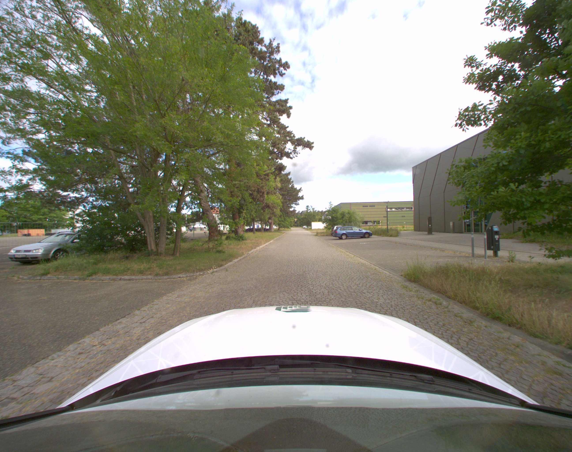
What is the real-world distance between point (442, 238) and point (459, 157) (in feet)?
53.1

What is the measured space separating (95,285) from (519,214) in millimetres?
10573

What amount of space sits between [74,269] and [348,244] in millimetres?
16687

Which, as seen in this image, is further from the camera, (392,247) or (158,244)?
(392,247)

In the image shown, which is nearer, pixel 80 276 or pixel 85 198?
pixel 80 276

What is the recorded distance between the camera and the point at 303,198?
49284mm

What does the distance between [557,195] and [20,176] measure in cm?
1503

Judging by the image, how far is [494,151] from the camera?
455 centimetres

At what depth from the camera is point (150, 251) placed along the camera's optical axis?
9.51 m

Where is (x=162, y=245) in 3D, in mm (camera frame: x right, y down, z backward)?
(-5795, 948, -9767)

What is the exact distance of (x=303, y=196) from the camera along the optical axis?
49.6 meters

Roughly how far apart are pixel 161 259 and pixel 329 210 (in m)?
29.8

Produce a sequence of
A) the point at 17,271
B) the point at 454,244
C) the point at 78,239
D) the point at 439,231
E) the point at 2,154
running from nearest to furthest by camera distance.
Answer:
the point at 2,154 → the point at 17,271 → the point at 78,239 → the point at 454,244 → the point at 439,231

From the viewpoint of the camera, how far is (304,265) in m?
8.38

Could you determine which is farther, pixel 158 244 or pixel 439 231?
pixel 439 231

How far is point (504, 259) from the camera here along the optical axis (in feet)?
27.9

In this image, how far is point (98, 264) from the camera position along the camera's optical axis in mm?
8114

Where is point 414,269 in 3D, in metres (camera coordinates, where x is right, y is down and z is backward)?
(3.62, 1.29, -6.23)

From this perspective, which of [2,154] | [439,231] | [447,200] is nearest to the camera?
[447,200]

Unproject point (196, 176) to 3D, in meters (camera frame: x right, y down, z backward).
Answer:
(-3.23, -1.64, -7.42)

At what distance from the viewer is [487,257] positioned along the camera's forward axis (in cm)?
914

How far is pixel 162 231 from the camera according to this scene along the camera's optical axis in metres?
9.78

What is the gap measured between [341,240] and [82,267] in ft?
64.5
